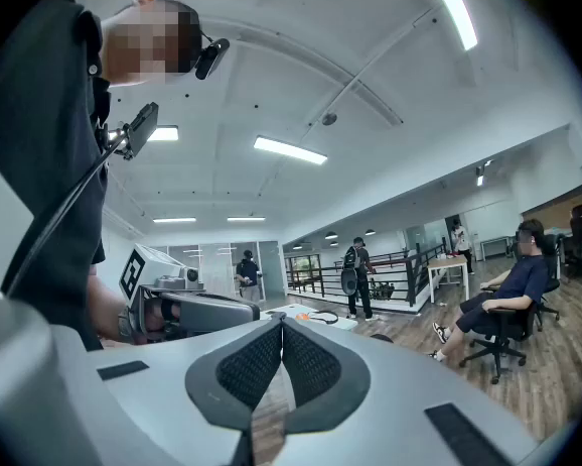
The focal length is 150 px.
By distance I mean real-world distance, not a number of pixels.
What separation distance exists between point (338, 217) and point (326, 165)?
1.344 metres

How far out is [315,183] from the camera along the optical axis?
440.2 centimetres

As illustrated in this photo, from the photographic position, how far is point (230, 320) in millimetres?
117

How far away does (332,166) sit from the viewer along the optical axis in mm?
3734

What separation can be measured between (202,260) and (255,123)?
4296 mm

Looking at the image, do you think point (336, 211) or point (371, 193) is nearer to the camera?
point (371, 193)

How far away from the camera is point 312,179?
4.254 meters

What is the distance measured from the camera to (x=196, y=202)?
4.226 meters

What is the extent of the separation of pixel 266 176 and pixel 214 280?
3694 mm

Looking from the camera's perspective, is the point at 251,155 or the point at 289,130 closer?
the point at 289,130

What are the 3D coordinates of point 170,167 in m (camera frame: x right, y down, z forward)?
(-2.708, -1.531, 2.761)

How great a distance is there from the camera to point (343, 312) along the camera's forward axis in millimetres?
3095

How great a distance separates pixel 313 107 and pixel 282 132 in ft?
2.432

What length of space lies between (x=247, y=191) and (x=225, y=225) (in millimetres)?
1555

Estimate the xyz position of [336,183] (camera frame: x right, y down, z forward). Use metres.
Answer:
(1.177, -1.282, 3.768)

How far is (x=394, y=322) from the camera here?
2016 mm

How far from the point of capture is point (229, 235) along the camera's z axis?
5.065 metres

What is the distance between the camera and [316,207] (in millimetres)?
4470

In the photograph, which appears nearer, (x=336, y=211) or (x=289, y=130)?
(x=289, y=130)

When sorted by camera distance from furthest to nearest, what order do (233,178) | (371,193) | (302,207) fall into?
(302,207) > (233,178) > (371,193)

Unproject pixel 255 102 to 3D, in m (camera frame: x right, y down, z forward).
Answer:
(-0.527, -2.055, 1.954)

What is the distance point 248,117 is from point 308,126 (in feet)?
3.622

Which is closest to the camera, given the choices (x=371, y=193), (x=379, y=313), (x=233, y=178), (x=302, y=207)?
(x=379, y=313)
